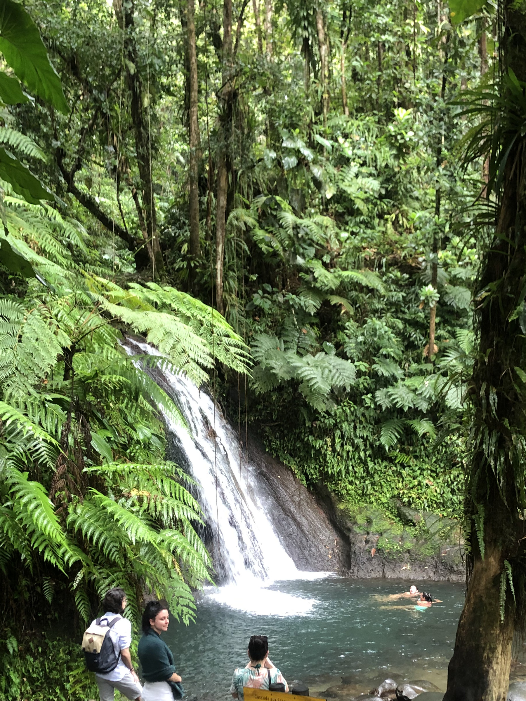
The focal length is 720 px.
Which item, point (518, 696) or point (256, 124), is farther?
point (256, 124)

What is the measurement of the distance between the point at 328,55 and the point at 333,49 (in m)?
2.05

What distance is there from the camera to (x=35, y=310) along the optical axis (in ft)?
21.1

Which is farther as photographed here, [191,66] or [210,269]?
[210,269]

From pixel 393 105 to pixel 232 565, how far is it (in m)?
11.6

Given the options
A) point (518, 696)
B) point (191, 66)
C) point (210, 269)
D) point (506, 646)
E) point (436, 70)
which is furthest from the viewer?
point (436, 70)

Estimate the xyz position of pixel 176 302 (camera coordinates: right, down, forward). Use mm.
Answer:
(-944, -506, 7949)

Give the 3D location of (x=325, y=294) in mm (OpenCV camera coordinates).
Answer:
(1223, -1073, 14330)

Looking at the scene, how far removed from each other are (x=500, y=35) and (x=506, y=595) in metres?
2.37

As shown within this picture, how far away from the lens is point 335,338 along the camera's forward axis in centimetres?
1474

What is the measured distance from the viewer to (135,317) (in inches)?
264

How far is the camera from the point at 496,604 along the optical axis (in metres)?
3.01

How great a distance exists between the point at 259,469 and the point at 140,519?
285 inches

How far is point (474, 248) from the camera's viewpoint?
3412 millimetres

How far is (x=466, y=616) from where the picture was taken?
311 centimetres

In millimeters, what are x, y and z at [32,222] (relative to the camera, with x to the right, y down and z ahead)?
(-2427, -1321, 7797)

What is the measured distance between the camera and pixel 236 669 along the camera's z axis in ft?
24.2

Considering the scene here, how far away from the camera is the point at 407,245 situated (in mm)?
14976

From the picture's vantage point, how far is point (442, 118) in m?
14.5

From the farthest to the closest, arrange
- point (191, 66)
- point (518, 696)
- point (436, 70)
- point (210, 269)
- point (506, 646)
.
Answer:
point (436, 70), point (210, 269), point (191, 66), point (518, 696), point (506, 646)

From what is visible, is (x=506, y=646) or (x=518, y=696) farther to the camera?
(x=518, y=696)

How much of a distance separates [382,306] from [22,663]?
1103 cm

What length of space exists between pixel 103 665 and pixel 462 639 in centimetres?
295
